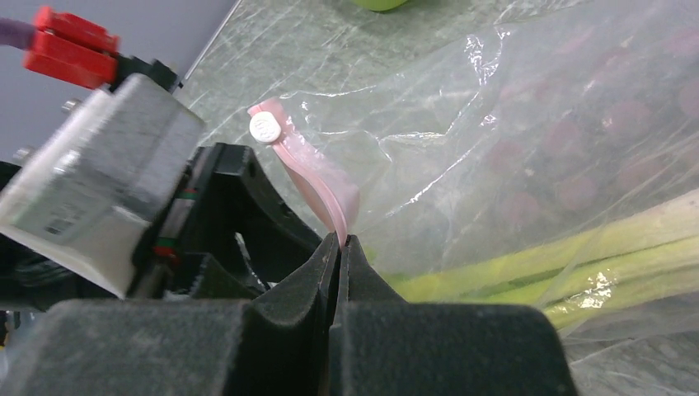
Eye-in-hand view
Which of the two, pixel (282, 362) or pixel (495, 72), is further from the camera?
pixel (495, 72)
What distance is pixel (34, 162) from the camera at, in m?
~0.096 metres
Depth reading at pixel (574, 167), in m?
~0.286 metres
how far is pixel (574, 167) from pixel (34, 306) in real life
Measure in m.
~0.354 metres
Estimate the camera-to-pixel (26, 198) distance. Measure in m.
~0.096 metres
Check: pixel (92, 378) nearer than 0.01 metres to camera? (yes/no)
no
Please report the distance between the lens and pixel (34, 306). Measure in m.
~0.161 metres
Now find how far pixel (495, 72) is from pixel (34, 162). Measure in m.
~0.344 metres
